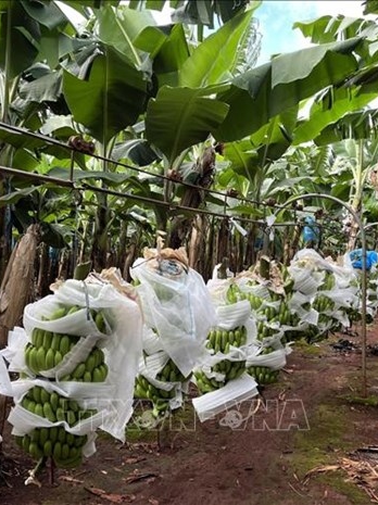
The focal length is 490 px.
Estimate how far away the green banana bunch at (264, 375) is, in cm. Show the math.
Opposite edges: (247, 371), (280, 373)
True span ≈ 19.4 cm
Span in pixels = √((280 - 247)² + (373 - 371)²) = 33 px
Distance from the camera = focal length · true span / span in pixels = 490 · 19.4 / 33 = 288.1 cm
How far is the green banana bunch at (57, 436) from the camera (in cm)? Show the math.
Opposite edges: (24, 395), (94, 412)
True span ≈ 21.4 cm
Span in pixels = √((94 - 24)² + (412 - 395)²) = 72 px
Distance from the camera = focal length · true span / span in pixels = 490 · 21.4 / 72 = 145.6 cm
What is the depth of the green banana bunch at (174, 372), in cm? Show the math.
Opposite edges: (166, 362), (187, 380)
True span ≈ 12.7 cm
Span in pixels = √((187 - 166)² + (380 - 362)²) = 28 px
Distance from the camera = focal length · true span / span in pixels = 490 · 12.7 / 28 = 222.2 cm
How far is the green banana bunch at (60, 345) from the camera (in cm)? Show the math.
Opposite edges: (24, 353), (104, 353)
True span ≈ 24.2 cm
Span in pixels = 104 - 24 = 80 px
Distance from the camera = focal length · true span / span in pixels = 490 · 24.2 / 80 = 148.2 cm
